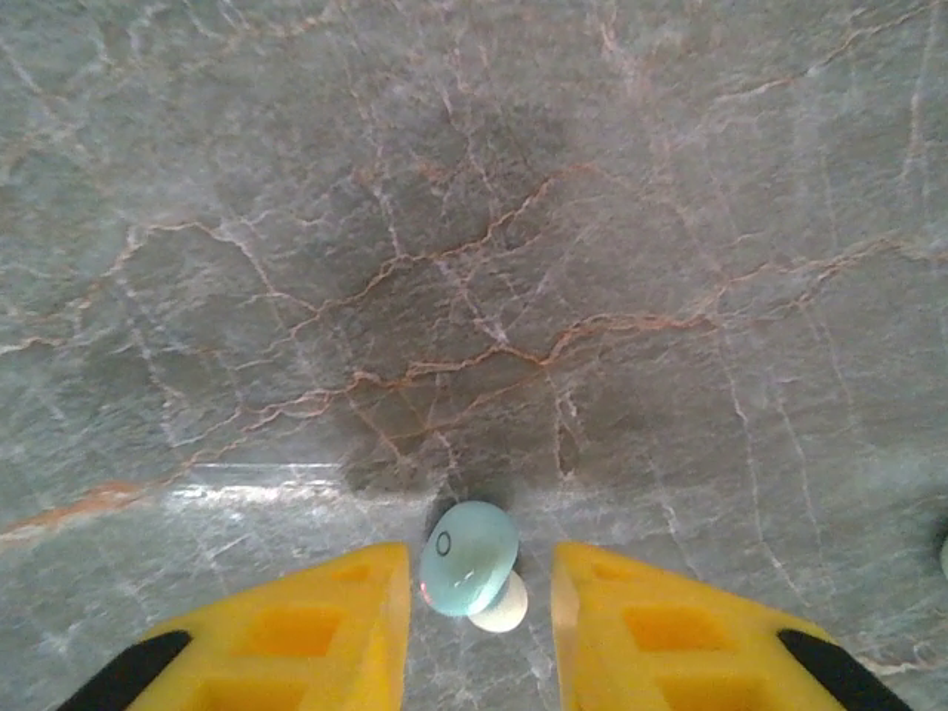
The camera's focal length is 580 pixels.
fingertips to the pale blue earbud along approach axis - 0.6 centimetres
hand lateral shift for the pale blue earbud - left 0.2 centimetres
